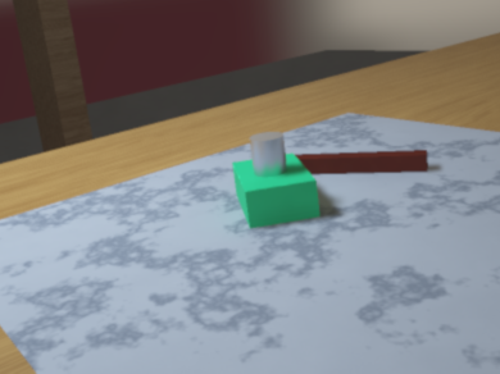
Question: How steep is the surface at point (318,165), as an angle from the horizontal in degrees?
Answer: 88

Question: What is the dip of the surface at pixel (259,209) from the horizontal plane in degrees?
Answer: 90

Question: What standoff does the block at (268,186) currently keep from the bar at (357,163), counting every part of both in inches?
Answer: 0.9

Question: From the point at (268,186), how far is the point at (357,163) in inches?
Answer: 4.2

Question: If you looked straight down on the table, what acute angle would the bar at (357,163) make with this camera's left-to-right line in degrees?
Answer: 17

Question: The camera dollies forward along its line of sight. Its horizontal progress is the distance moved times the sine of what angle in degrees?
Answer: 72

